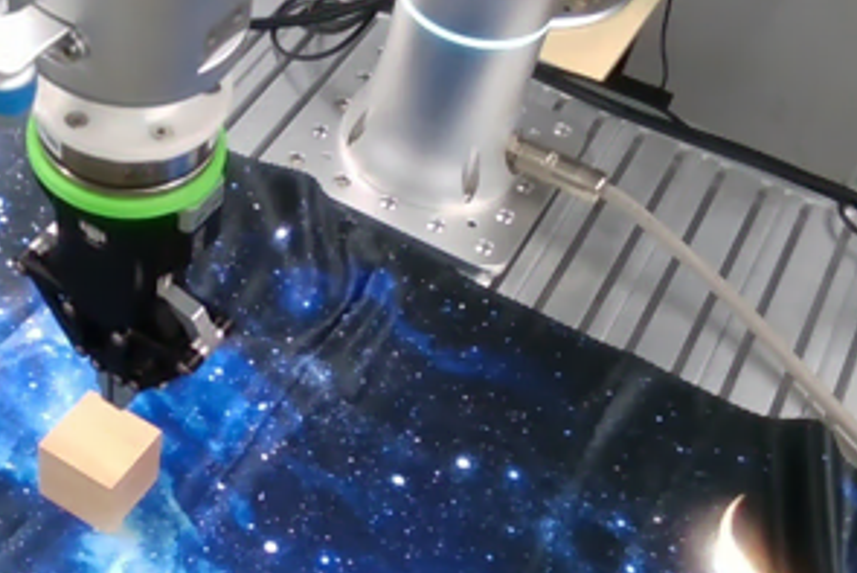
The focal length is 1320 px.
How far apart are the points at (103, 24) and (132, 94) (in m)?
0.03
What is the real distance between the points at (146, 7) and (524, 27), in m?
0.60
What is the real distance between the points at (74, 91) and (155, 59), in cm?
3.8
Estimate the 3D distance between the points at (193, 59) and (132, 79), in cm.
2.5
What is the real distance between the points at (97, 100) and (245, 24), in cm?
6.6
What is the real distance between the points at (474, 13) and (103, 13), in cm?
58.5
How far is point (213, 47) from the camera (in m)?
0.51
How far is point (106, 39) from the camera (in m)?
0.49
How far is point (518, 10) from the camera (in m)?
0.99
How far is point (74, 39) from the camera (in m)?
0.49
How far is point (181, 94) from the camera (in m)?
0.52
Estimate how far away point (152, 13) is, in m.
0.48
